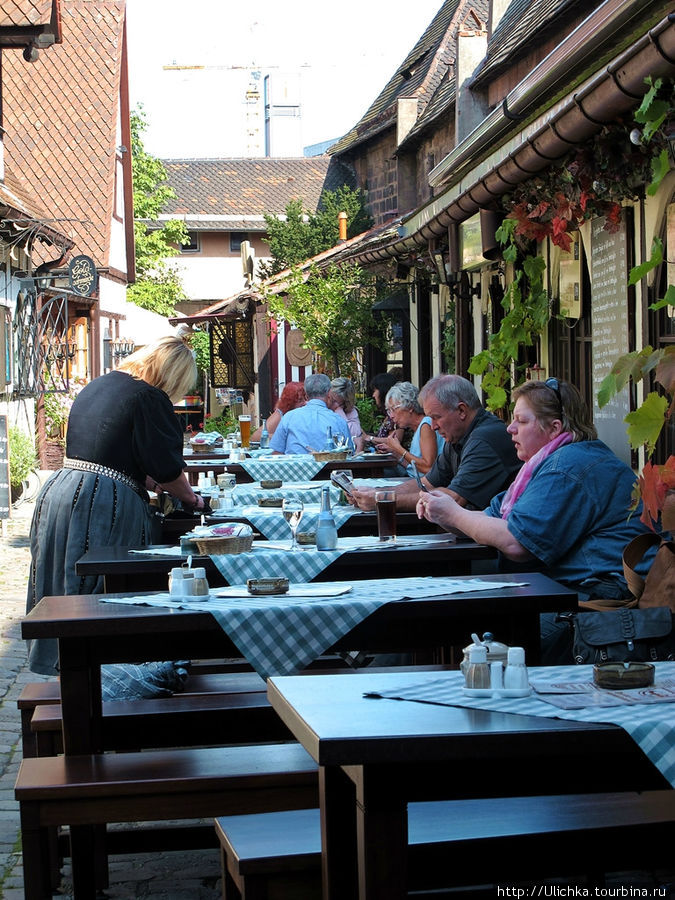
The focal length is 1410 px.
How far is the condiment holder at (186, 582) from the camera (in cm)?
419.5
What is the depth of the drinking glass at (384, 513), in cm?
526.6
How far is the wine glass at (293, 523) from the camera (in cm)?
555.9
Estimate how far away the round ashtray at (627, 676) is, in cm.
286.3
